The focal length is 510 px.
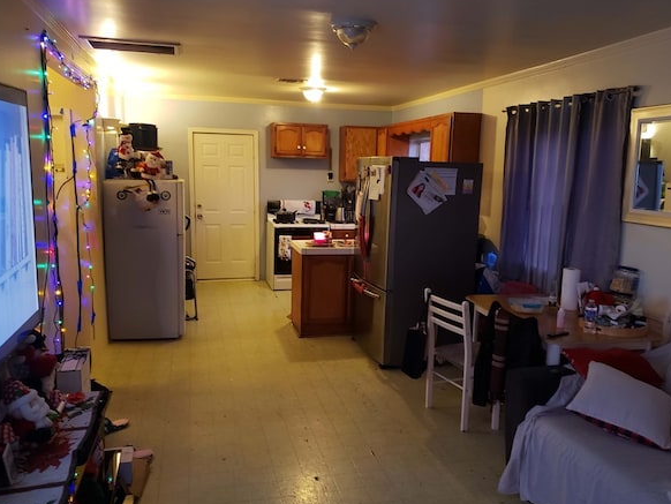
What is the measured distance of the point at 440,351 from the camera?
328 centimetres

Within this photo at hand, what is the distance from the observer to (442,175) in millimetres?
3747

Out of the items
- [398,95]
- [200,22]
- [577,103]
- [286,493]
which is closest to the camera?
[286,493]

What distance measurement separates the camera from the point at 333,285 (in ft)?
15.0

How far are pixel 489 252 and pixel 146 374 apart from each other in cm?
309

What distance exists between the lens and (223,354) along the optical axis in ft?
13.6

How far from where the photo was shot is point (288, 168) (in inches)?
261

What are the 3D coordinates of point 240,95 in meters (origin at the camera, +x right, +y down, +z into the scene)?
(-1.13, -1.86, 5.97)

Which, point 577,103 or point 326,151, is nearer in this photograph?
point 577,103

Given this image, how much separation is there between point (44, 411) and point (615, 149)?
3329 millimetres

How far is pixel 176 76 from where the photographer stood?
4733mm

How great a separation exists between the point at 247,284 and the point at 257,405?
337cm

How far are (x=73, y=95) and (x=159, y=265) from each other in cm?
150

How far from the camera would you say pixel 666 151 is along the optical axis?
2.96m

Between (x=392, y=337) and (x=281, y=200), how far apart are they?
3.28 meters

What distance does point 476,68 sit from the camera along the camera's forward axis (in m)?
4.06

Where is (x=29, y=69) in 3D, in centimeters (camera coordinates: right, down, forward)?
(-148, -88, 241)

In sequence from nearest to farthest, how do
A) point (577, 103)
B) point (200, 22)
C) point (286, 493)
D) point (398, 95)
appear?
point (286, 493), point (200, 22), point (577, 103), point (398, 95)

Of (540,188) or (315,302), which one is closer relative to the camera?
(540,188)

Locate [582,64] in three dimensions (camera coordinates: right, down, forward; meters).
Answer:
(1.71, -1.30, 3.53)

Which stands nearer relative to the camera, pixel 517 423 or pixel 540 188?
pixel 517 423

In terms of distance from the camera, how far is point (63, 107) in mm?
3202

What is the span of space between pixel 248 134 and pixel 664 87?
463 centimetres
